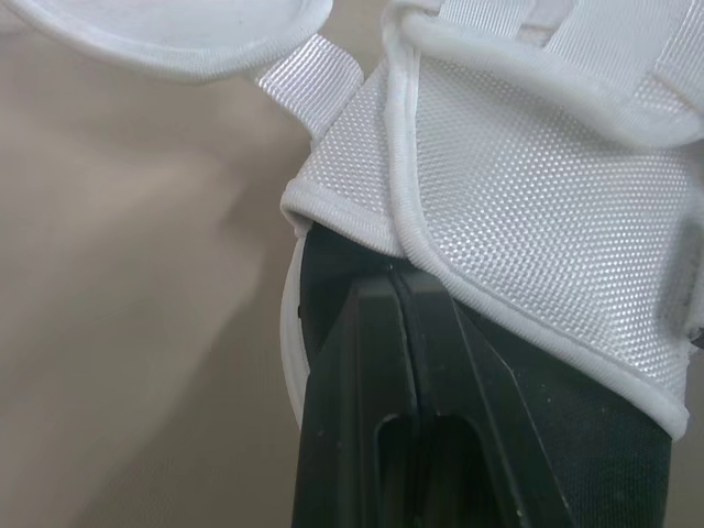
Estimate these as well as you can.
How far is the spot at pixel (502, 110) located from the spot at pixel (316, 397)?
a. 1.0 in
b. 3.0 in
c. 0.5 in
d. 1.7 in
b
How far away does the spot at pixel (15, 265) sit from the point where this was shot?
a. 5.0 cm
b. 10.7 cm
b
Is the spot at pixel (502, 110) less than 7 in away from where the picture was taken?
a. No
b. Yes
b
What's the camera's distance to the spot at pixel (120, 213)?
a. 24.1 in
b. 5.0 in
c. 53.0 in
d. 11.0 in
b
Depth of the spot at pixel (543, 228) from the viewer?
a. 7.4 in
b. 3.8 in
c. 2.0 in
b
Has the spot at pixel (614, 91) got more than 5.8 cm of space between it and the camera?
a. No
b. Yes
b
